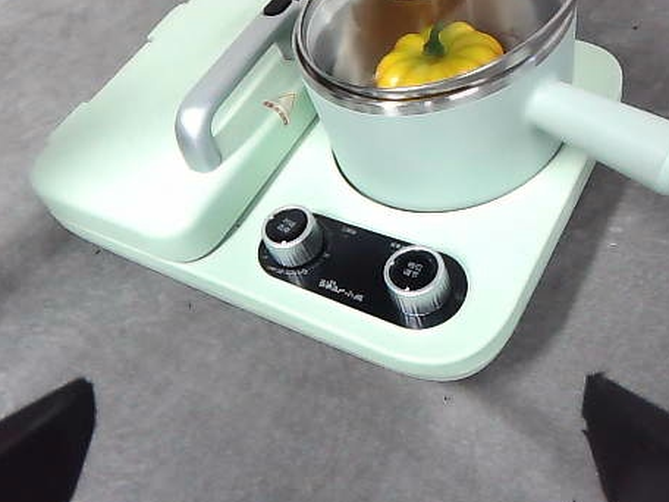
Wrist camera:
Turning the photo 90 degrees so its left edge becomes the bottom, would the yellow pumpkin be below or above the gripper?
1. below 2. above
2.

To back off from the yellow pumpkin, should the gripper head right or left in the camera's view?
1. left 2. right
1.

